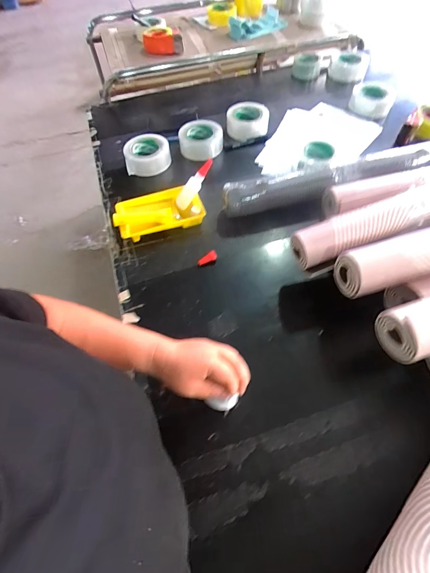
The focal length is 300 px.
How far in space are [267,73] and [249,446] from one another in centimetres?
138.1

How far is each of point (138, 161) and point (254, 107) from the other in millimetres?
422

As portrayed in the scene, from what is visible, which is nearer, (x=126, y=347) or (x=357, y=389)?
(x=126, y=347)

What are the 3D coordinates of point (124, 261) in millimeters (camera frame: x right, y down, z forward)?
(-210, -58, 695)

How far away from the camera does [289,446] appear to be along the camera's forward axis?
1.570 feet

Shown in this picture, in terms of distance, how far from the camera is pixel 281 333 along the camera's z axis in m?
0.586

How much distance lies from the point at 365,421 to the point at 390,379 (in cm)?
9.0

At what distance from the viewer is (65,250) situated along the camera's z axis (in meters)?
1.992

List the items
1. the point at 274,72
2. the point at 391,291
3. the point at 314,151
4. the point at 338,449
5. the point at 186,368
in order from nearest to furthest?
1. the point at 186,368
2. the point at 338,449
3. the point at 391,291
4. the point at 314,151
5. the point at 274,72

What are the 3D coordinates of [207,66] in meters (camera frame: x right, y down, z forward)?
(-0.030, -0.833, 1.134)

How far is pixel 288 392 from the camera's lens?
20.81 inches

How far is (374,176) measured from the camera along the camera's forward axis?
28.39 inches

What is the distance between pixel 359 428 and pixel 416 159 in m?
0.662

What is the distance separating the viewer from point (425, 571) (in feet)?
1.100

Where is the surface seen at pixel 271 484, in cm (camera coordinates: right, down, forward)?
(8.5, 30.0, 45.3)

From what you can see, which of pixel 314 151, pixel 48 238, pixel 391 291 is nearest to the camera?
pixel 391 291

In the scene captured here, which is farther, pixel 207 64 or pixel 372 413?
pixel 207 64

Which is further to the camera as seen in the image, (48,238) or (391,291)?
(48,238)

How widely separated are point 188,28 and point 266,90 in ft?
1.832

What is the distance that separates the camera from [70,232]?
205.3 cm

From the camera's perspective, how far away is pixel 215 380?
40.7cm

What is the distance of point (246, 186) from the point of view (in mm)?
699

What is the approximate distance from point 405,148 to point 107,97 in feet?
3.175
